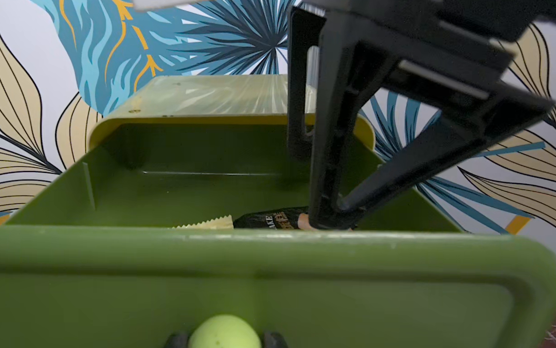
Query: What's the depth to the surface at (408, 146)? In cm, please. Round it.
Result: Approximately 13 centimetres.
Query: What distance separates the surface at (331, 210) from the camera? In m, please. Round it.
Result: Approximately 0.13 metres.
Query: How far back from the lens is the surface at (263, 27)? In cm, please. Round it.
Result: Approximately 69 centimetres.
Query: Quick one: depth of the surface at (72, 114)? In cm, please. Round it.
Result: Approximately 46 centimetres.
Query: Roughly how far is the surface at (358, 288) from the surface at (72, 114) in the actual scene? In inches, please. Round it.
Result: Approximately 21 inches.
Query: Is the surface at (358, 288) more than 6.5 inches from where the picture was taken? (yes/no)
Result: No.
